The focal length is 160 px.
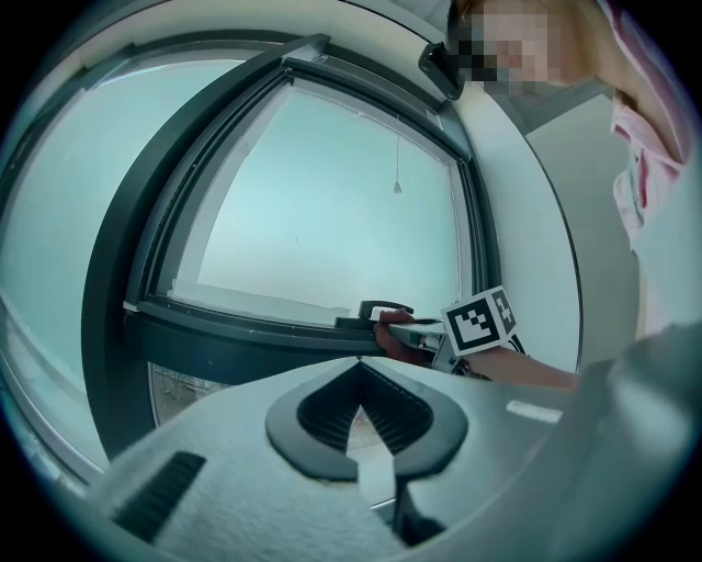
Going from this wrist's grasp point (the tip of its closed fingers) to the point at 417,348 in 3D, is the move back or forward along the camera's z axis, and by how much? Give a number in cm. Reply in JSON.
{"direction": "forward", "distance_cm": 13.6}

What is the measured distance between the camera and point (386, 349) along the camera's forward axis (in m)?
0.284

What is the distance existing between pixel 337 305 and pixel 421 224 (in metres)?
0.362

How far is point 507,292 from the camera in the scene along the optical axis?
44.1 cm

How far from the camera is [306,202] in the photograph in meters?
0.345

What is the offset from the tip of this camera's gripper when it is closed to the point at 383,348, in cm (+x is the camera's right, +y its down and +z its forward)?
(4.3, 7.3, 17.6)

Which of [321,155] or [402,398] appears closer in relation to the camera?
[402,398]

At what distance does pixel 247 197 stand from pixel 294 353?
325 mm

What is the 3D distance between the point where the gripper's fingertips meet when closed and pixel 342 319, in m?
0.197

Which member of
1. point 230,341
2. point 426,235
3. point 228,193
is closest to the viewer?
point 230,341

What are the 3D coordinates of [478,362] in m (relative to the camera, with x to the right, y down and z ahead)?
(0.160, 0.109, 0.173)

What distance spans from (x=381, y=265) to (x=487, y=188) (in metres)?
0.619

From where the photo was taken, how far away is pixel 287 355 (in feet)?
0.752

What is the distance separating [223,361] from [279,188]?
35.1cm

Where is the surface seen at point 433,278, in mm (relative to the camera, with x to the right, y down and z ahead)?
(236, -3, 471)

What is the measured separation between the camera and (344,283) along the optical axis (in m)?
0.355

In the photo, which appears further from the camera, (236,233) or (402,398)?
(236,233)

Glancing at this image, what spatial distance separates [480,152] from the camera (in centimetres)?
55.7

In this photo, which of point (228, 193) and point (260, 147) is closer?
point (228, 193)

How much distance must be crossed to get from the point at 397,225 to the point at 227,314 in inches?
17.14

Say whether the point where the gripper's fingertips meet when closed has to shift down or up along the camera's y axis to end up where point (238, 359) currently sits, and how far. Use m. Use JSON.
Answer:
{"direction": "down", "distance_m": 0.064}

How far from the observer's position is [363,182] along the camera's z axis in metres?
0.416

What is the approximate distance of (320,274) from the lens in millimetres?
337

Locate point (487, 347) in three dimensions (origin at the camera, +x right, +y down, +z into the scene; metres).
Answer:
(0.150, 0.077, 0.151)

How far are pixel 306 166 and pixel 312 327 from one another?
375mm

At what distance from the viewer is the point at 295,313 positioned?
0.306 meters

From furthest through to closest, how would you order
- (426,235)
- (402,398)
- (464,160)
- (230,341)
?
(464,160), (426,235), (230,341), (402,398)
